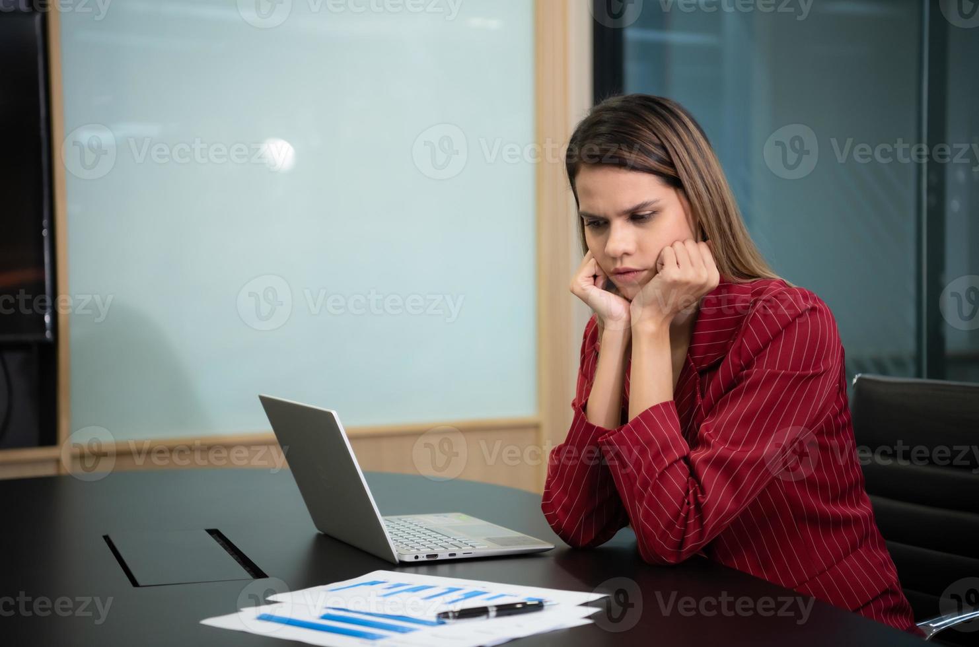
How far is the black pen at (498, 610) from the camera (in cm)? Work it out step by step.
Edge pixels: (436, 618), (545, 605)
Real span across the view: about 12.4 cm
Span in the image = sqrt((545 - 436)^2 + (618 - 605)^2) = 110 px
Focal length: about 960 px
Depth = focal length * real span / span in the image = 960 * 12.4 / 110 = 108.2 cm
